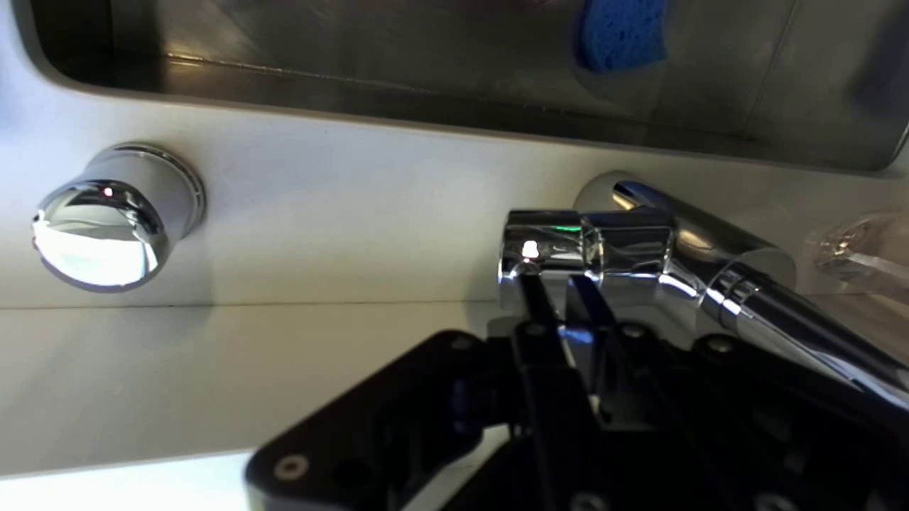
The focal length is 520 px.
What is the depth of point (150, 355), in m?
0.22
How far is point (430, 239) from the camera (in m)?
0.28
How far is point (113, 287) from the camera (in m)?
0.18
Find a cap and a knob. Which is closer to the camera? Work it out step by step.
Cap: at (117, 216), depth ≈ 17.7 cm
Knob: at (543, 245), depth ≈ 22.4 cm
Depths: 17.7 < 22.4
Closer: cap
